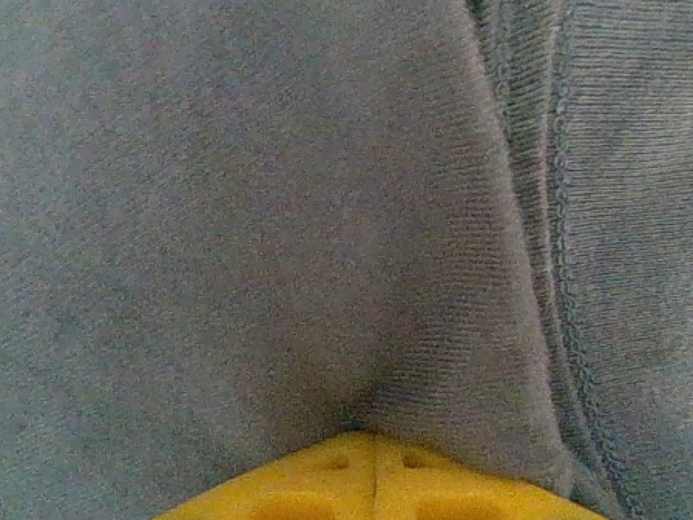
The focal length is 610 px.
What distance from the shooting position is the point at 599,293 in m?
0.083

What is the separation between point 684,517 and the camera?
89 millimetres

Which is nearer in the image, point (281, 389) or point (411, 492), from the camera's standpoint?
point (411, 492)

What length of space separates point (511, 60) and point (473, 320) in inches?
1.32

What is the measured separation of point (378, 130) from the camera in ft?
0.256

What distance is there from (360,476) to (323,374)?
0.018m

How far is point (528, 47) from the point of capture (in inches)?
2.91

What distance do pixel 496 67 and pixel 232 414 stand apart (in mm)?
64

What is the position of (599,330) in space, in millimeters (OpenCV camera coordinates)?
(36, 10, 84)

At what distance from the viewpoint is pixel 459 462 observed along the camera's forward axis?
0.079 meters

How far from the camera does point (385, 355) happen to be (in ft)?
0.283

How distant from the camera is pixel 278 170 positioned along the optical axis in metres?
0.083

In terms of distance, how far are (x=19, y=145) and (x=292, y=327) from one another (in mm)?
46

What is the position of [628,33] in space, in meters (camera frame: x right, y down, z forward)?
(0.036, -0.029, 0.074)

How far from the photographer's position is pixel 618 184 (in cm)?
8.0

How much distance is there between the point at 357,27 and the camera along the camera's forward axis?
0.247 feet

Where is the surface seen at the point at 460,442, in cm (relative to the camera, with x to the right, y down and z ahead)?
(1.5, 2.4, 7.9)

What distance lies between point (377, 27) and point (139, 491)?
0.266 feet

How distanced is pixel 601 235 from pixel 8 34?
0.085 metres
